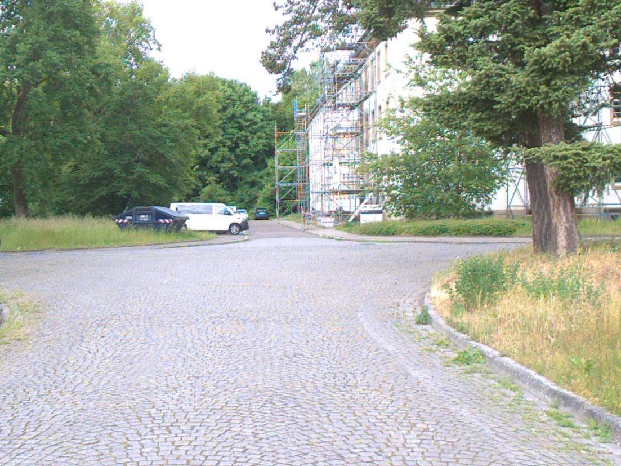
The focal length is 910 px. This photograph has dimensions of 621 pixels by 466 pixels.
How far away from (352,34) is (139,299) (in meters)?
8.78

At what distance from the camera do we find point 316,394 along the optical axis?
308 inches

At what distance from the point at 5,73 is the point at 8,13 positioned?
12818mm

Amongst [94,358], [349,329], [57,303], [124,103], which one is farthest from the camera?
[124,103]

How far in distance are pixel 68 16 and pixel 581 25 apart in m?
52.0

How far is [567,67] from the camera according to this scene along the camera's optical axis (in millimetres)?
15604

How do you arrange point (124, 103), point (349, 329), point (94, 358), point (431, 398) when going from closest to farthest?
1. point (431, 398)
2. point (94, 358)
3. point (349, 329)
4. point (124, 103)

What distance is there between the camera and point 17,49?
5428 cm

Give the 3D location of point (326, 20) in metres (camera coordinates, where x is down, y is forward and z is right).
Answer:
(-4.43, 19.89, 0.36)

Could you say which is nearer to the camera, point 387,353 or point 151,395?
point 151,395

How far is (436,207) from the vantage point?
45864 mm

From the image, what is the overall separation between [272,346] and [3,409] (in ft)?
12.5

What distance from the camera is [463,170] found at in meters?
44.6

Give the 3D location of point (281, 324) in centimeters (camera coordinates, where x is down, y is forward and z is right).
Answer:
(121, 1260, -41)

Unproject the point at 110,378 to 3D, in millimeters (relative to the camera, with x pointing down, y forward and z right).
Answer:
(1363, 8843, -1958)

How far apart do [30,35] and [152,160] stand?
1830 centimetres

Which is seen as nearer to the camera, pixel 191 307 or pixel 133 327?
pixel 133 327

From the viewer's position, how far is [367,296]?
16485 mm

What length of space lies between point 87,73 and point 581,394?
53.5 metres

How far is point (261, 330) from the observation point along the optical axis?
474 inches

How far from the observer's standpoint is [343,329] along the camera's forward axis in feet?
40.1

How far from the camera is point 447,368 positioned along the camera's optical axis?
372 inches

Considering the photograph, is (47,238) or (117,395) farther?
(47,238)
